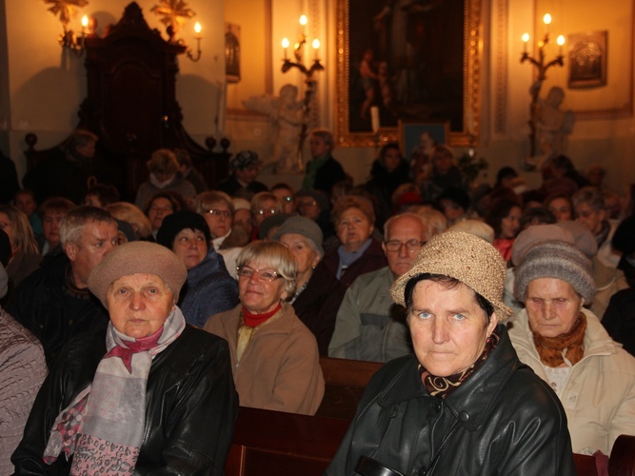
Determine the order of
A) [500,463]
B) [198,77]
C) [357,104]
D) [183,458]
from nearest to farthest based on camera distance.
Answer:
[500,463] → [183,458] → [198,77] → [357,104]

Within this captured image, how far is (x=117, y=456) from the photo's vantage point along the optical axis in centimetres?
304

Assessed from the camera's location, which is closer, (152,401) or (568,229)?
(152,401)

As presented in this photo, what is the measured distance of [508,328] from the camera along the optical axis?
379 cm

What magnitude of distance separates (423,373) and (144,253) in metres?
1.33

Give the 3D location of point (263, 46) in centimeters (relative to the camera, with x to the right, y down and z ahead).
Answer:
(-108, -381, 1681)

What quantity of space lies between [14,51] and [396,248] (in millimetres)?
7841

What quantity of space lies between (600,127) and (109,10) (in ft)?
32.9

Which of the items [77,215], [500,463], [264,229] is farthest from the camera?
[264,229]

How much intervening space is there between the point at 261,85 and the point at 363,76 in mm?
2205

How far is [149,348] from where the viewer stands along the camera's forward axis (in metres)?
3.25

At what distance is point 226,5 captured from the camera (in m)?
15.9

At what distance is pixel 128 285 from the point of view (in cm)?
333

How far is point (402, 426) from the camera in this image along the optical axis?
2.51m

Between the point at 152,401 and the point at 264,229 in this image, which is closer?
the point at 152,401

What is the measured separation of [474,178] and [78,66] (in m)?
7.21

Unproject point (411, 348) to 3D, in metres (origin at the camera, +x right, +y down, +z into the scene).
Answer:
(0.52, 0.62, 4.69)

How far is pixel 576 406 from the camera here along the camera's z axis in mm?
3433

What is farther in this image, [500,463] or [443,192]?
[443,192]

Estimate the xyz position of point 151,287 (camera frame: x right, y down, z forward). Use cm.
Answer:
(-65, 19, 334)

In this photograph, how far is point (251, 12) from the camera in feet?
54.2

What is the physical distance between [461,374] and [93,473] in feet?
4.71

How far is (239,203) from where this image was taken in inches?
312
